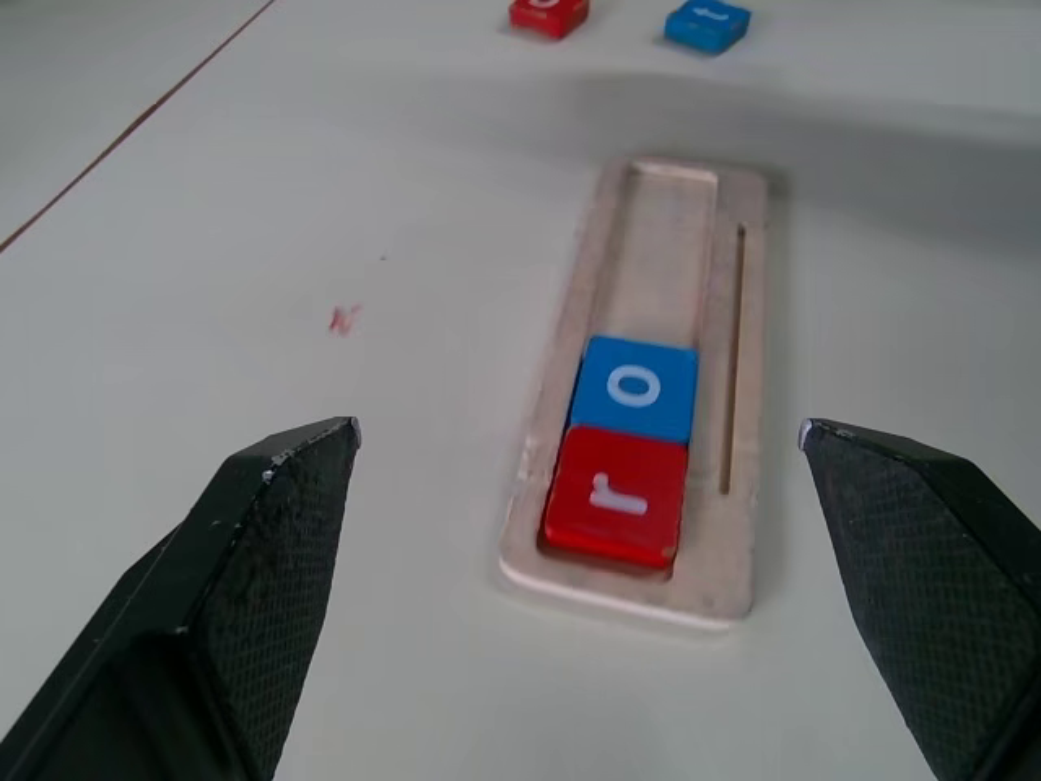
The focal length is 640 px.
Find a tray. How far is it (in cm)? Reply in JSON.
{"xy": [737, 537], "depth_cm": 15.5}
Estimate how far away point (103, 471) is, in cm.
17.4
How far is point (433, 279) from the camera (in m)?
0.215
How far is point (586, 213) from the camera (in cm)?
23.2
